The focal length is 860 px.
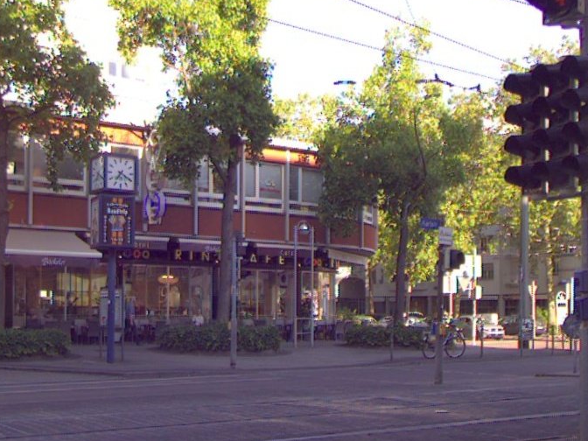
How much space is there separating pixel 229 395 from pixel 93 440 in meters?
4.74

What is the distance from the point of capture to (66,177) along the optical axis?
30197 mm

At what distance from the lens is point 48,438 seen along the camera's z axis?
8182 mm

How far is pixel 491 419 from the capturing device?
34.1 feet

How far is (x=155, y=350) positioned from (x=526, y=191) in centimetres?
1874

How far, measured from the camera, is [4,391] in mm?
14227

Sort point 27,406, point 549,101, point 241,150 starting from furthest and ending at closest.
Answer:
point 241,150 > point 27,406 > point 549,101

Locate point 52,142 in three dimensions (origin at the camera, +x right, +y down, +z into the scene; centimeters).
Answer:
(-742, -232, 2610)

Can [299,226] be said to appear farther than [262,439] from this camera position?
Yes

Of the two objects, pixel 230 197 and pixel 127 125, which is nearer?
pixel 127 125

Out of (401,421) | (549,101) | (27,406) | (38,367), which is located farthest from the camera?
(38,367)

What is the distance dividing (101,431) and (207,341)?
18.5 meters

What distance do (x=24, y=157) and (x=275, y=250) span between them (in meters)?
12.7

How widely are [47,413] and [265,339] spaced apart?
1800 centimetres

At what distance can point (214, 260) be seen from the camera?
95.7ft

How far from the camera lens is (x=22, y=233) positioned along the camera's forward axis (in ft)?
91.2

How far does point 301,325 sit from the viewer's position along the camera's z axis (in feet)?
107

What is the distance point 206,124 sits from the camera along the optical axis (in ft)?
110

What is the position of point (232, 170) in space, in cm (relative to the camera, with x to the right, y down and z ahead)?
(-258, -194, 3495)

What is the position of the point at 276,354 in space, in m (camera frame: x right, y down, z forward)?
(-0.54, 3.83, 25.39)

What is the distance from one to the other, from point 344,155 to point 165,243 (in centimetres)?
789

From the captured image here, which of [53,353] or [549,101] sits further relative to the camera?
[53,353]

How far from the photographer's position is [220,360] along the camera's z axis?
22945 mm
